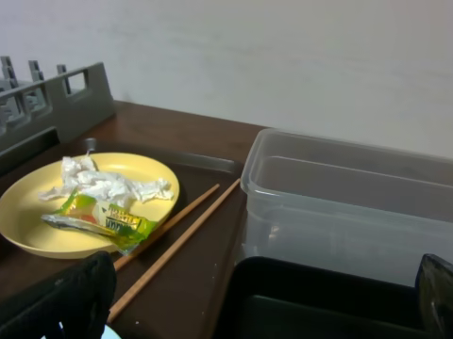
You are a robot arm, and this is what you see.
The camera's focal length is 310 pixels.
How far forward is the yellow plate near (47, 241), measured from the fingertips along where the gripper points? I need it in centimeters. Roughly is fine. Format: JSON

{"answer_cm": 17}

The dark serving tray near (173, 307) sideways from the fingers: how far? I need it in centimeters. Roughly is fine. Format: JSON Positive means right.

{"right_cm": -7}

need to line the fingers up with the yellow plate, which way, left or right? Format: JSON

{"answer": "left"}

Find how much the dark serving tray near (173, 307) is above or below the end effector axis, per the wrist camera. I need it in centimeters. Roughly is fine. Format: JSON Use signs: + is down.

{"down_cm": 14}

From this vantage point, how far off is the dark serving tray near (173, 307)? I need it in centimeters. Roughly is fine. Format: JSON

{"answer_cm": 26}

